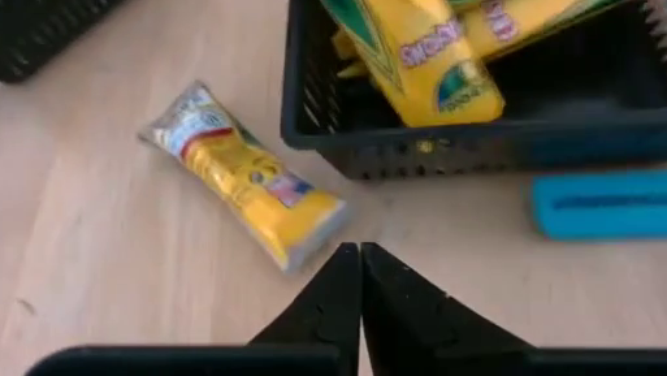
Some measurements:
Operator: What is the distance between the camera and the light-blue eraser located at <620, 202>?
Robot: 0.151 m.
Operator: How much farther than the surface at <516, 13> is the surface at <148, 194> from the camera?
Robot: 0.036 m.
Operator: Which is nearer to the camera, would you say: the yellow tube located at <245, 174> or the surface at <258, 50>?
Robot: The yellow tube located at <245, 174>.
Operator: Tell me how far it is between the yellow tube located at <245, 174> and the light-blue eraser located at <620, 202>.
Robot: 0.134 m.
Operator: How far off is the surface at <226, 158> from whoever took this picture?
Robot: 0.165 m.
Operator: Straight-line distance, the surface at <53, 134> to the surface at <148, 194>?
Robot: 0.074 m.
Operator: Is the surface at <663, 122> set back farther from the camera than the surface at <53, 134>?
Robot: No.
